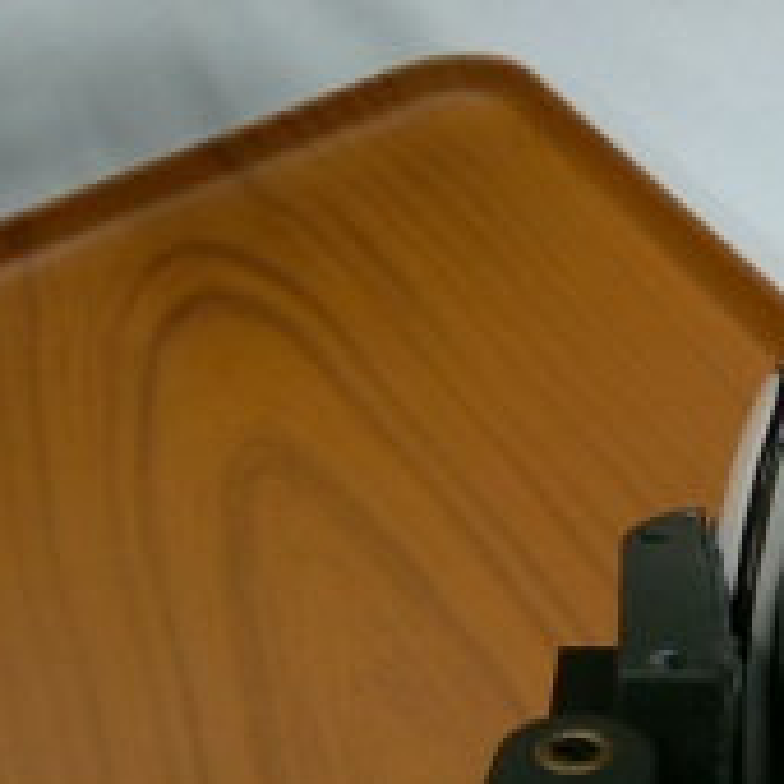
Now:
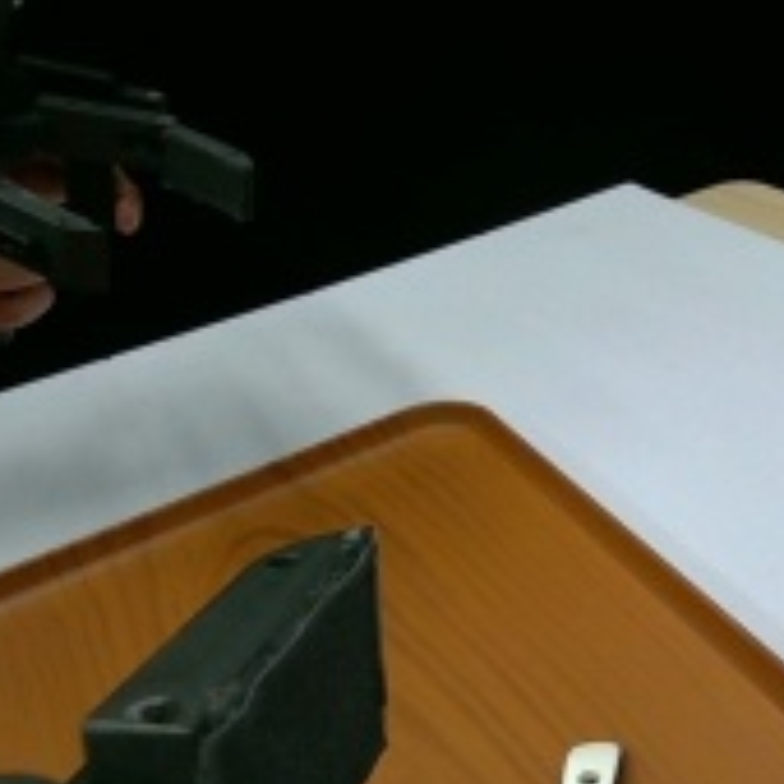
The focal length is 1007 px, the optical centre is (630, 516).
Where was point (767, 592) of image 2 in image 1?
out of view
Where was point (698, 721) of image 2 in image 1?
out of view
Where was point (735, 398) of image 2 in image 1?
out of view
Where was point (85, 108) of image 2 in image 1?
out of view
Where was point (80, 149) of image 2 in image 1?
out of view
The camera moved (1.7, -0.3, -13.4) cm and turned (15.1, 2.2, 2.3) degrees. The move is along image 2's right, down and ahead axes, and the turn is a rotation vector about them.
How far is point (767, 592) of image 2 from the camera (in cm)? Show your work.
In image 1: out of view, so can't triangulate
Depth ≈ 36.0 cm
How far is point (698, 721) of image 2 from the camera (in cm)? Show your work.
In image 1: out of view, so can't triangulate
Depth ≈ 31.1 cm
